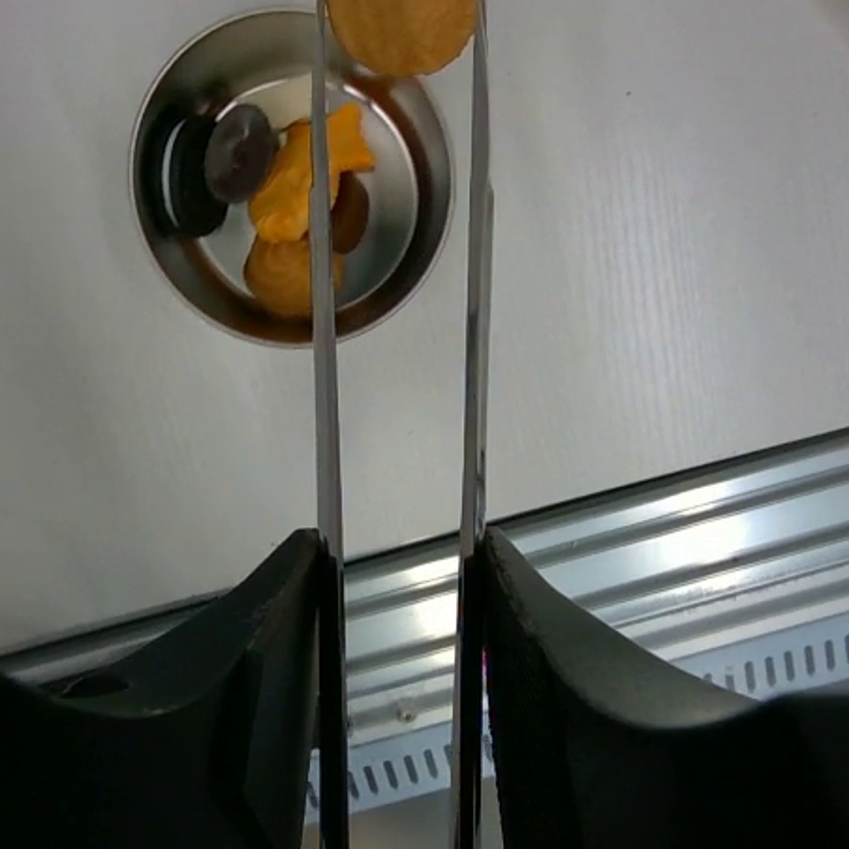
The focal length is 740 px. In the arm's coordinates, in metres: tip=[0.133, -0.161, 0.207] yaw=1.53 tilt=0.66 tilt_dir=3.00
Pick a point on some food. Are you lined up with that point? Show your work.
Food: at (402, 38)
Where the gripper would land, going straight down: (371, 403)
Offset right in the image ≈ 0.006 m
Offset up in the image ≈ 0.113 m
Image right, in the arm's axes = (cos(yaw), sin(yaw)) = (cos(1.53), sin(1.53)) = (0.041, 0.999)
Image up, in the arm's axes = (-sin(yaw), cos(yaw)) = (-0.999, 0.041)
Move = offset right · image right + offset up · image up = 0.006 · (0.041, 0.999) + 0.113 · (-0.999, 0.041) = (-0.113, 0.011) m
New position = tip + move = (0.133, -0.161) + (-0.113, 0.011) = (0.020, -0.150) m
Distance to move = √((-0.113)² + 0.011²) = 0.114 m
Lined up (within 0.02 m)? 0.114 ≥ 0.02, so no
